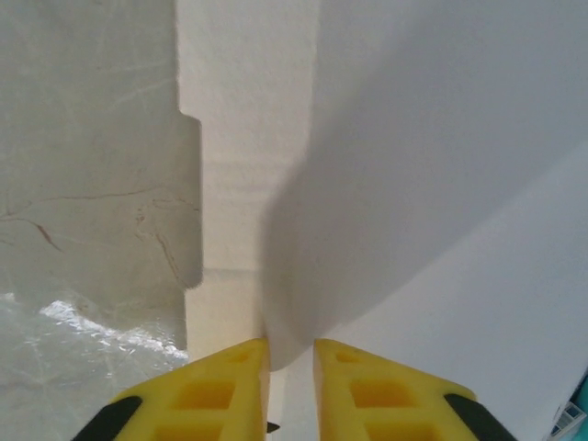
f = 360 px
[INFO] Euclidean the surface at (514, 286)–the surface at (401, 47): 13.8 cm.
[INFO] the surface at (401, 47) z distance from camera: 8.9 cm.
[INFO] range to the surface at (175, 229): 8.1 cm.
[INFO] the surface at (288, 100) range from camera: 7.9 cm.
